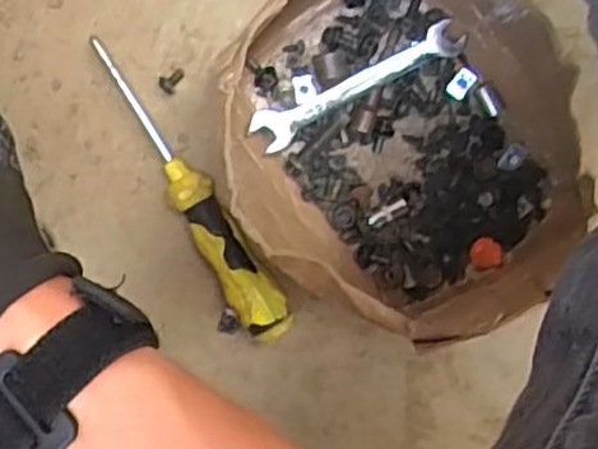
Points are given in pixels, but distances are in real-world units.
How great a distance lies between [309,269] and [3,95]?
0.728 feet

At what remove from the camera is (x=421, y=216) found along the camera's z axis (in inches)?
18.61

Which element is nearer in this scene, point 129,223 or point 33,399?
point 33,399

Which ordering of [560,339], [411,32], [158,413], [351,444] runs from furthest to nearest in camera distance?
[351,444] > [411,32] > [560,339] > [158,413]

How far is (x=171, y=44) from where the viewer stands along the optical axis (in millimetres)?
469

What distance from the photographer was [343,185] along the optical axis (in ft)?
1.557

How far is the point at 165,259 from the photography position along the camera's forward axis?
19.27 inches

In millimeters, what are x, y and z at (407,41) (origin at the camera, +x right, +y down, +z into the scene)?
(64, -108, 464)

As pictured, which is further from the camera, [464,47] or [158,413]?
[464,47]

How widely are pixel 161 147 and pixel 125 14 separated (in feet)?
0.269

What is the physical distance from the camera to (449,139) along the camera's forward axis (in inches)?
18.55

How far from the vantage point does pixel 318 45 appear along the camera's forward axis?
1.524ft

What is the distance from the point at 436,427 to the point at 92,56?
31.4cm

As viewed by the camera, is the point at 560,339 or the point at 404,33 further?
the point at 404,33

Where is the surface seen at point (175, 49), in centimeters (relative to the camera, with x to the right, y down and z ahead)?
(-7.4, -10.5, 47.0)

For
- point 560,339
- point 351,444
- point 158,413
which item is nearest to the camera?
point 158,413

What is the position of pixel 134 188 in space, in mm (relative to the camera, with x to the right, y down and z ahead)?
(-101, -22, 482)

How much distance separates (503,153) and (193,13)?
0.663 ft

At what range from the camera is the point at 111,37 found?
0.471 meters

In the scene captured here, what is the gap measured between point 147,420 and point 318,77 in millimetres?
277

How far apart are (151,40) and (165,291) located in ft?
0.505

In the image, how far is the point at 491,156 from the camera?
1.529ft

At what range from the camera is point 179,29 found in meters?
0.468
